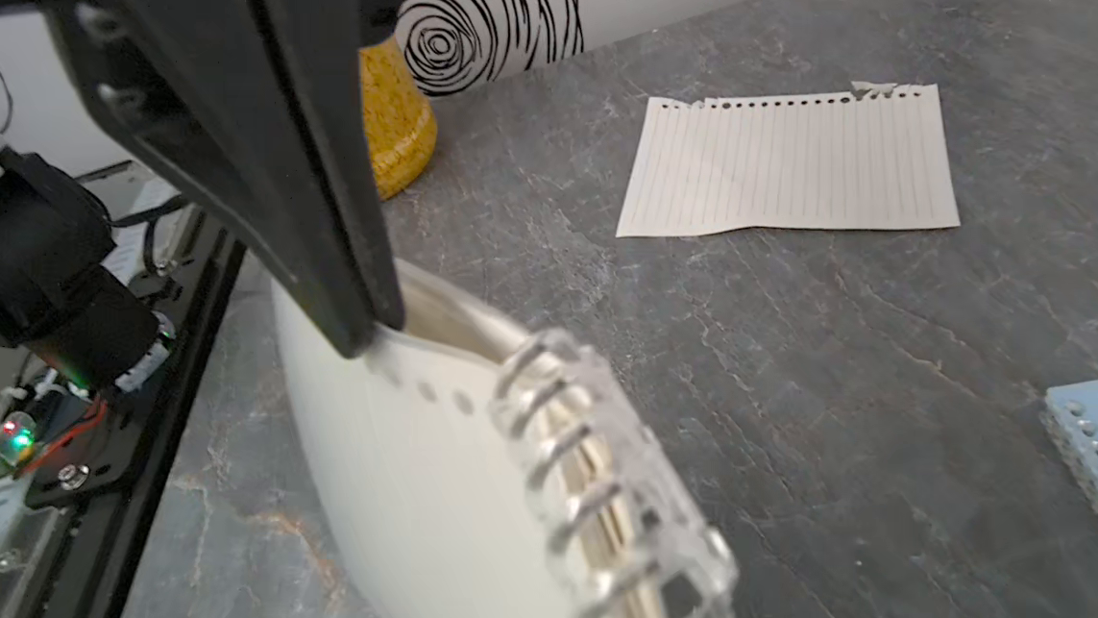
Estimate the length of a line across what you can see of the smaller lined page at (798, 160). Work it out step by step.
Real size ≈ 20.6 cm
Endpoints: (634, 165), (946, 156)
Size in pixels = √((946 - 634)² + (165 - 156)²) = 312 px
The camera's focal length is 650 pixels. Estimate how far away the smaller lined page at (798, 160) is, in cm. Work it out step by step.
Distance from the camera = focal length × real size / size in pixels = 650 × 20.6 / 312 = 42.9 cm
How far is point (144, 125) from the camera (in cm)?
12.0
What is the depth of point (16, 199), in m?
0.358
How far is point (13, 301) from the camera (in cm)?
36.0
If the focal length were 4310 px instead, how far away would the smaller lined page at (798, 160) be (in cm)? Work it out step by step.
Distance from the camera = focal length × real size / size in pixels = 4310 × 20.6 / 312 = 284.6 cm
